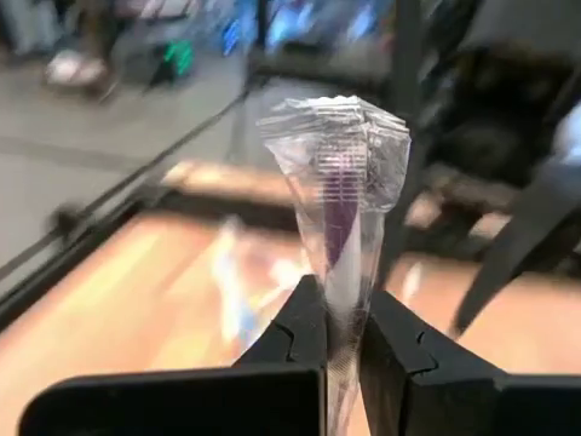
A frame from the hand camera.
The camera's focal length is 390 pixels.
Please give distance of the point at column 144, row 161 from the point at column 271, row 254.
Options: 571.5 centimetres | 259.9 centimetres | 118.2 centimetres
259.9 centimetres

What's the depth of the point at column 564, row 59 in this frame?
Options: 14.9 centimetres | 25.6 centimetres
14.9 centimetres

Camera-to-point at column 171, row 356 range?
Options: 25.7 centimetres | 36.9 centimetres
36.9 centimetres

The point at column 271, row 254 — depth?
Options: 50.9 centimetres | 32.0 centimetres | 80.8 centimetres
50.9 centimetres

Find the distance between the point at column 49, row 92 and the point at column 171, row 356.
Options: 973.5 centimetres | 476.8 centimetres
476.8 centimetres

